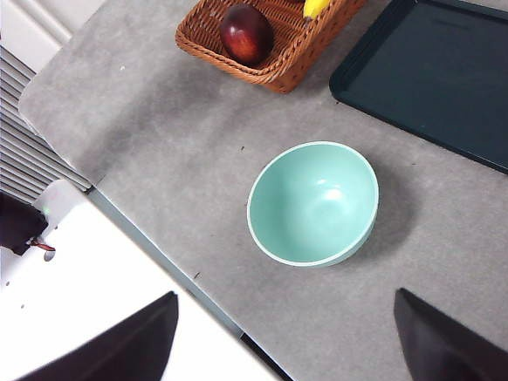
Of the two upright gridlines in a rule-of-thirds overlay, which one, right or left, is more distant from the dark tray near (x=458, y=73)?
left
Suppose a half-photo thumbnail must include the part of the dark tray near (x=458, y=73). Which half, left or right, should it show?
right
